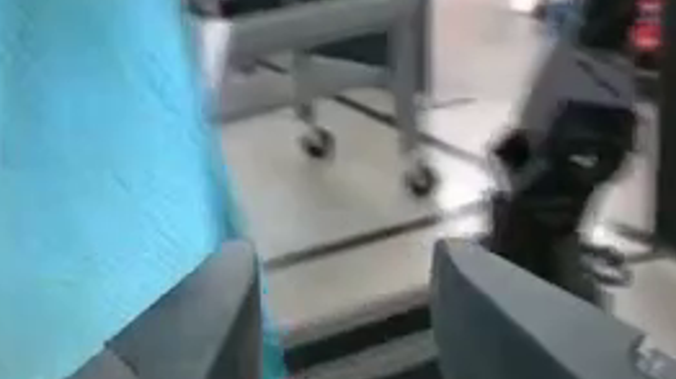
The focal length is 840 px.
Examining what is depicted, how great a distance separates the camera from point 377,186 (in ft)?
9.392

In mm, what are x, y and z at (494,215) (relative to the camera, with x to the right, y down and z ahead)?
(99, 16, 547)

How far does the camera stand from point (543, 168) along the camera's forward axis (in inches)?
20.19

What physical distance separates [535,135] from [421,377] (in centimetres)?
15.6

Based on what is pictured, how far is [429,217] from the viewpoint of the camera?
2.648 metres

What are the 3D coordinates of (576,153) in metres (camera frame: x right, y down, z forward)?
(0.139, -0.022, 0.505)

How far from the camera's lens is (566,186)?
520mm

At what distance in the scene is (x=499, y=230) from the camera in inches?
21.57

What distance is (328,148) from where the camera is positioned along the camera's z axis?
10.535ft

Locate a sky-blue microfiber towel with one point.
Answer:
(19,117)

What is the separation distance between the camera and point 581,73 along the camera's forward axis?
478 mm

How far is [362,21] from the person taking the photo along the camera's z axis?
8.987 feet
